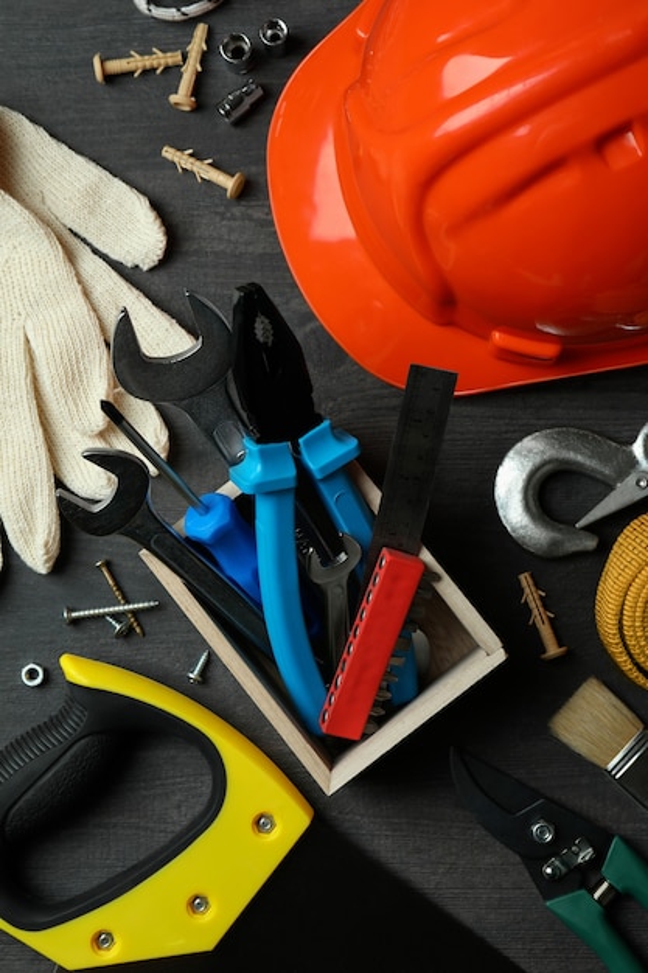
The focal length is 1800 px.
### How wide is the wooden crate, for grasping purposes?
Options: 23.8 centimetres | 11.9 centimetres | 47.6 centimetres
11.9 centimetres

### What's the depth of the blue pliers handle near column 280, row 571 in this frame?
Options: 211.9 centimetres | 75.1 centimetres | 126.1 centimetres
75.1 centimetres

### To pick up the yellow wall anchor near column 135, row 64, how wide is it across?
Options: 2.5 centimetres | 1.2 centimetres
1.2 centimetres

